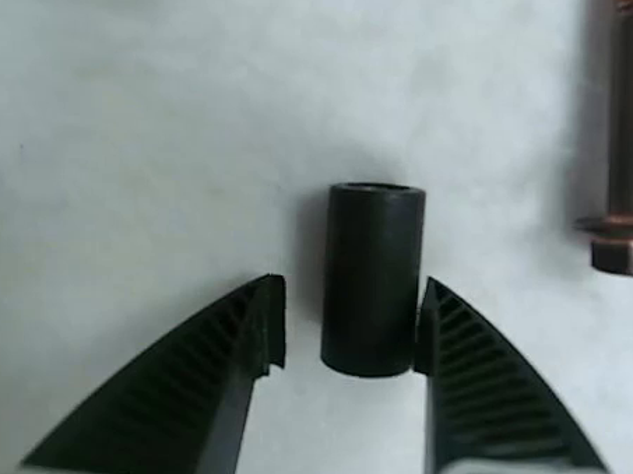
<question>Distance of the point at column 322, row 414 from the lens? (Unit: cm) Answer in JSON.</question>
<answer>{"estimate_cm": 13}</answer>
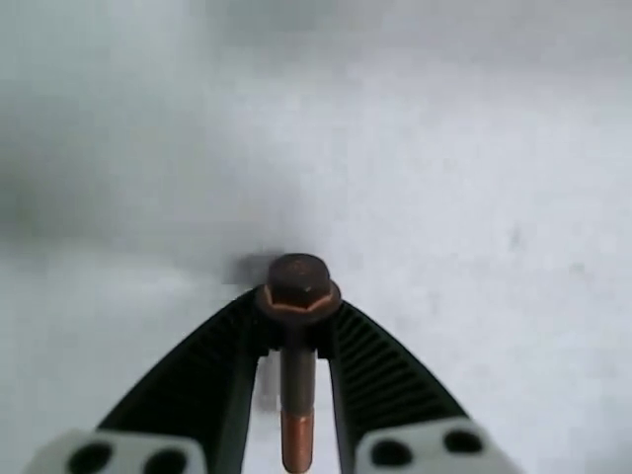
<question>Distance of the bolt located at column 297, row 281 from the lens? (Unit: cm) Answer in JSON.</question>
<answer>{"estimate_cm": 12}</answer>
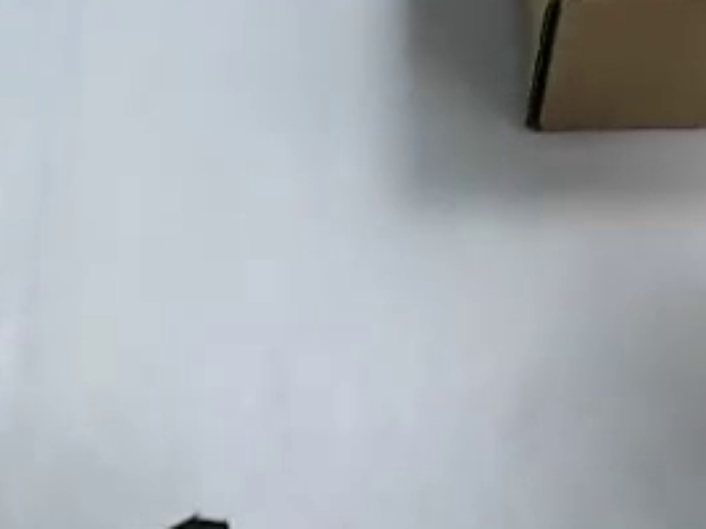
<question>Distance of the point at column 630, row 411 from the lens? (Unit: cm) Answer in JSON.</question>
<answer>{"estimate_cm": 27}</answer>
